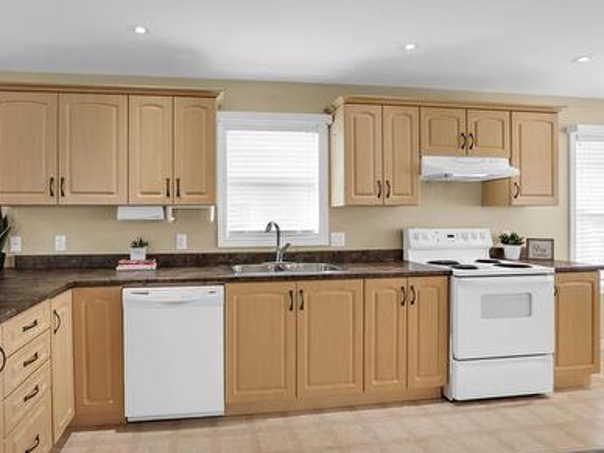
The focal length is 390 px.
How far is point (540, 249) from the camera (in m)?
3.37
